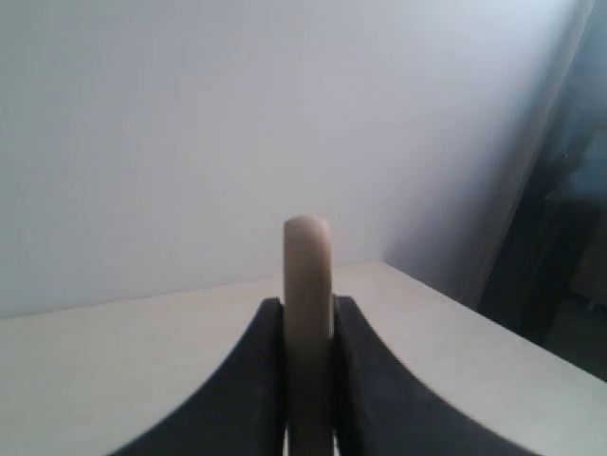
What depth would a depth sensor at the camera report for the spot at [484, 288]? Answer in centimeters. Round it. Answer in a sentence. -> In this image, the depth of the spot at [484, 288] is roughly 140cm.
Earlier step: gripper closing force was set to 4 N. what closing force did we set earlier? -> It was 4 N
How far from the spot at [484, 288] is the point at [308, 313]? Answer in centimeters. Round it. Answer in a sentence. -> Between the point at [308, 313] and the spot at [484, 288], the distance is 143cm.
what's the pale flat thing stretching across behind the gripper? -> It looks like a pale tabletop or counter surface.
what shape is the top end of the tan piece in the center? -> Its top end is rounded.
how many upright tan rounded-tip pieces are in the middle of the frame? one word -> One
